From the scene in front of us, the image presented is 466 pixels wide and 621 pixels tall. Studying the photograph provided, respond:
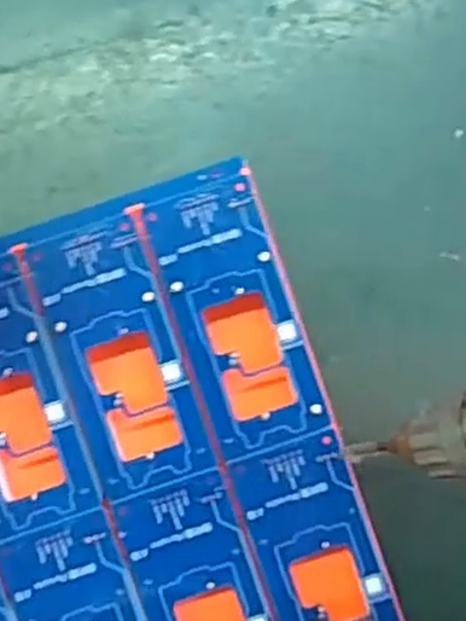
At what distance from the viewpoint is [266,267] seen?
0.925 ft

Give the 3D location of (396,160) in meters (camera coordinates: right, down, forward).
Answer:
(0.059, -0.055, 0.306)

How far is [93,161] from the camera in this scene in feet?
0.972

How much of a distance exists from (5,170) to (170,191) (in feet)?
0.206

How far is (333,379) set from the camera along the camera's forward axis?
30.2 cm

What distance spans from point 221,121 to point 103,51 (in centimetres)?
4.9

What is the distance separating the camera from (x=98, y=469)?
28.0 centimetres

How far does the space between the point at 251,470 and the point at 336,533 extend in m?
0.036

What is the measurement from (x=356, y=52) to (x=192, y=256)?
98 millimetres

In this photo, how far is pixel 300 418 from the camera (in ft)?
0.931

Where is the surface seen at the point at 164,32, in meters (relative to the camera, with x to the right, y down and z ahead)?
(-0.025, -0.100, 0.299)

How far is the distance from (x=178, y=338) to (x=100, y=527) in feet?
0.223

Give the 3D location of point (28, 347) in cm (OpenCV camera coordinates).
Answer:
(-6.8, 1.2, 27.7)

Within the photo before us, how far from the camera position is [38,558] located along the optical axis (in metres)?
0.279

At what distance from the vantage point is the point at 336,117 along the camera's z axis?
30.5 centimetres

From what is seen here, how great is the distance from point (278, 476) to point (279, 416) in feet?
0.066

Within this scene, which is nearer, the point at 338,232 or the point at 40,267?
the point at 40,267

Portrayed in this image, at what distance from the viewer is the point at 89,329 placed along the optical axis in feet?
0.915

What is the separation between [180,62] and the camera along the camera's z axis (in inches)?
11.76
